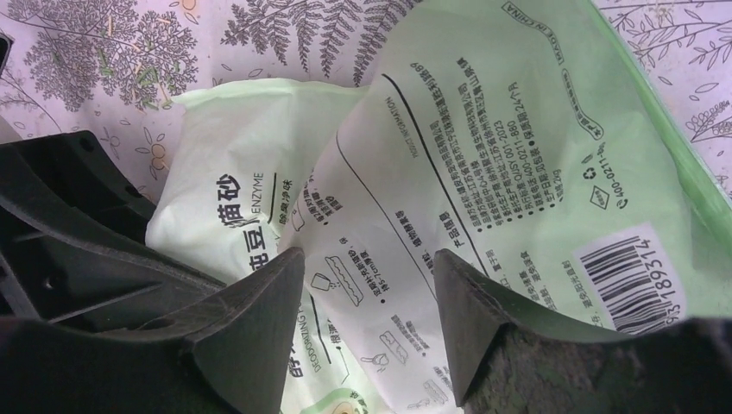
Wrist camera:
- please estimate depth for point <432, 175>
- 6.0 inches
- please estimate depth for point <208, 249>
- 6.7 inches
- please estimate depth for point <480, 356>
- 3.5 inches
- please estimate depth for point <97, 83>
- 9.0 inches
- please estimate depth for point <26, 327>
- 1.4 inches
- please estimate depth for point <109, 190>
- 7.6 inches
